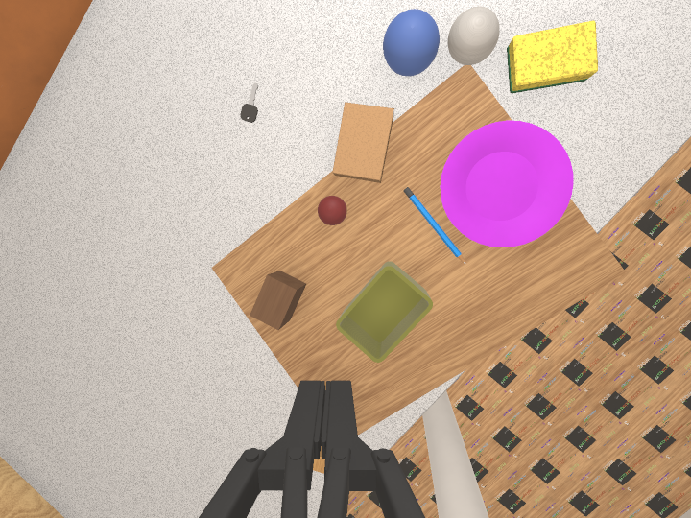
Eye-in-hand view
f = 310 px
Query: what depth is the pencil @ (x=434, y=223) at
I need it in inches. Just the number.
Result: 16.3
Query: From the camera's point of view, is the plate @ (x=507, y=183) more than 7 in away? Answer yes or no.
Result: yes
Query: what is distance of the box @ (x=363, y=142) to the camera
I need it in inches. Just the number.
Result: 16.0
Query: How far is it from the surface at (x=189, y=74) over to the ball @ (x=332, y=210) (inches)? Just the number.
Result: 11.9
